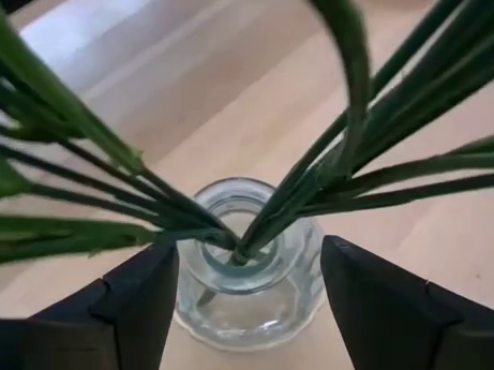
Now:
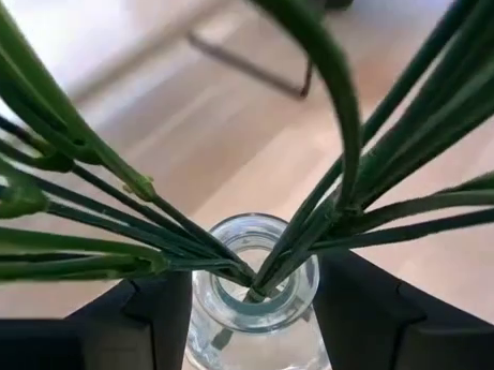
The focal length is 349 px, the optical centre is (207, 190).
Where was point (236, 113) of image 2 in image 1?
[249, 24]
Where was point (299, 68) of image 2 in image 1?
out of view
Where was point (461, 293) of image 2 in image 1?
out of view
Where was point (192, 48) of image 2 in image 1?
out of view
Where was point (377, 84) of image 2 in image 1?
out of view
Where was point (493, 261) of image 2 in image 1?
out of view
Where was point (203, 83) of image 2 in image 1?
out of view
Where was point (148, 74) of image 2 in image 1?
out of view
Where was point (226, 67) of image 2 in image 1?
out of view
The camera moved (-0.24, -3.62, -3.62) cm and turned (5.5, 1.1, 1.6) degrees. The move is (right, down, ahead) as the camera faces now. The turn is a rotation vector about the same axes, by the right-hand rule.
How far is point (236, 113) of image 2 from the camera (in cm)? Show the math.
In image 1: (249, 24)
Lens distortion: small
Corrected for the turn = (249, 24) rotated by (-5.5, -1.1, -1.6) degrees = (237, 63)
Shift in y = 63 - 113 = -50 px
Pixels from centre = 63 - 190 = -127 px
Depth = (focal length × move down - pixels from centre × move ahead) / shift = (349 × (-3.62) - (-127) × (-3.62)) / (-50) = (-1263.38 - 459.74) / (-50) = -1723.12 / (-50) = 34.5 cm
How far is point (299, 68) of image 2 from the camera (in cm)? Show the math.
In image 1: out of view, so can't triangulate
Depth by eye ≈ 36.4 cm
